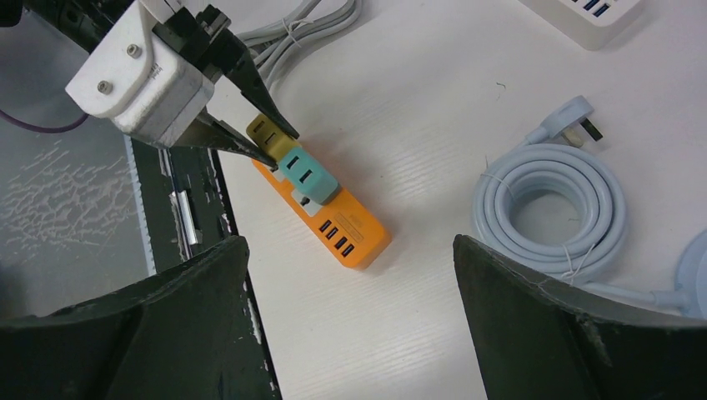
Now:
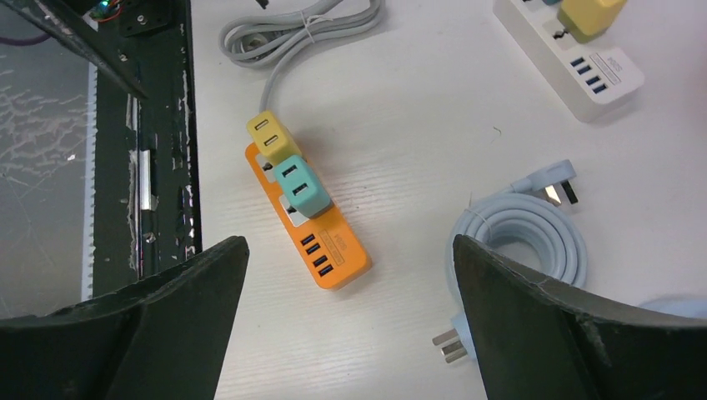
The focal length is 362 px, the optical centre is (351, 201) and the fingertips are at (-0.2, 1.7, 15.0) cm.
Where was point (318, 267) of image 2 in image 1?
[341, 249]
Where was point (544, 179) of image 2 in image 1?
[559, 123]
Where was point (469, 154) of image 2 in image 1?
[477, 116]
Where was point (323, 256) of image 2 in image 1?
[342, 237]
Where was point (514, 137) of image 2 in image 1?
[521, 87]
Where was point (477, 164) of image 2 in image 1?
[487, 124]
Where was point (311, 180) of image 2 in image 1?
[314, 166]
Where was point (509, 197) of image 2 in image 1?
[526, 151]
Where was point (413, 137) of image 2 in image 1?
[415, 110]
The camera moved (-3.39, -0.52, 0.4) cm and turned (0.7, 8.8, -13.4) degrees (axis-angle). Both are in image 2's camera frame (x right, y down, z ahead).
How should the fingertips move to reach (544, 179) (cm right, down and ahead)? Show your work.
In image 1: (559, 123)
Lens distortion: small
With the camera's turn undone = (559, 123) rotated by (-0.7, -8.8, 13.4) degrees = (501, 173)
Parallax in x = 501 - 544 = -43 px
Pixels from centre = 501 - 351 = 150 px
Depth = (focal length * move right - pixels from centre * move ahead) / parallax = (362 * (-3.39) - 150 * 0.4) / (-43) = (-1227.18 - 60) / (-43) = -1287.18 / (-43) = 29.9 cm
Right of the camera ≈ 16.1 cm
Down from the camera ≈ -1.8 cm
Offset = (right, down, depth) - fingertips = (16.1, -1.8, 29.9) - (-0.2, 1.7, 15.0) = (16.3, -3.5, 14.9) cm
Would the fingertips close on that exact spot? no
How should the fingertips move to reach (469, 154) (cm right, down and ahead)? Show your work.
In image 1: (477, 116)
Lens distortion: small
With the camera's turn undone = (477, 116) rotated by (-0.7, -8.8, 13.4) degrees = (432, 148)
Parallax in x = 432 - 469 = -37 px
Pixels from centre = 432 - 351 = 81 px
Depth = (focal length * move right - pixels from centre * move ahead) / parallax = (362 * (-3.39) - 81 * 0.4) / (-37) = (-1227.18 - 32.4) / (-37) = -1259.58 / (-37) = 34.0 cm
Right of the camera = (x - centre x) * depth / focal length = (469 - 351) * 34.0 / 362 = 11.1 cm
Down from the camera = (y - centre y) * depth / focal length = (154 - 201) * 34.0 / 362 = -4.4 cm
Offset = (right, down, depth) - fingertips = (11.1, -4.4, 34.0) - (-0.2, 1.7, 15.0) = (11.3, -6.1, 19.0) cm
Would the fingertips close on that exact spot? no
